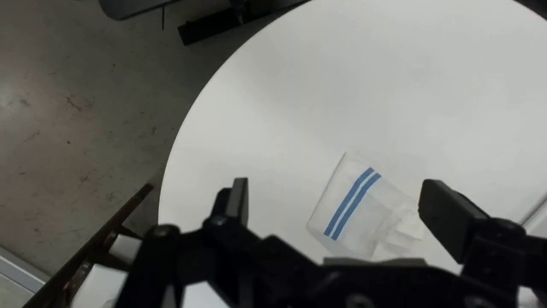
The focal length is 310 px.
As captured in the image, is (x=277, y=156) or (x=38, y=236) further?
(x=38, y=236)

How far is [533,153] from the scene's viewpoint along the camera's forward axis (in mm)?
584

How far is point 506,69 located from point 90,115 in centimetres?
150.2

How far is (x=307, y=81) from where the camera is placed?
0.549 metres

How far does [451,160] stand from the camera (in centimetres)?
58.2

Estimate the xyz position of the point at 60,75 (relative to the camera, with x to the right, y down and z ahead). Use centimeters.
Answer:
(-93.9, -34.8, 137.2)

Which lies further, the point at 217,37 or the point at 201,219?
the point at 217,37

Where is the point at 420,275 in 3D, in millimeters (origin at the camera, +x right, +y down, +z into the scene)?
(43, 35, 93)

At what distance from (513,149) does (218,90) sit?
1.805ft

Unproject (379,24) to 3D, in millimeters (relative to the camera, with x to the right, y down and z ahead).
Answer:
(178, -224, 538)

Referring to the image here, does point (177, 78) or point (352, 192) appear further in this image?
point (177, 78)

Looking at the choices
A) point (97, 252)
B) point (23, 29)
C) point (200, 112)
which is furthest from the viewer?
point (23, 29)

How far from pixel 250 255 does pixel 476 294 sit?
5.7 centimetres

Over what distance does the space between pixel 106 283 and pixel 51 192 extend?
0.970 m

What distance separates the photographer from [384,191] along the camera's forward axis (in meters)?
0.586

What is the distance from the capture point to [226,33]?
1369mm

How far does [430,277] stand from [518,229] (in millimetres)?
54

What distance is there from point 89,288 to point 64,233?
94.8 centimetres

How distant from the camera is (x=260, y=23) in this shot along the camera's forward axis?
1368 mm

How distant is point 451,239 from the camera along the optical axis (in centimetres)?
13.4

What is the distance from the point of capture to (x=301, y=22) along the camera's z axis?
1.759ft

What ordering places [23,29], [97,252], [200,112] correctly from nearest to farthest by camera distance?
[200,112], [97,252], [23,29]

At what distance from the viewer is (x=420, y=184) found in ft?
1.933
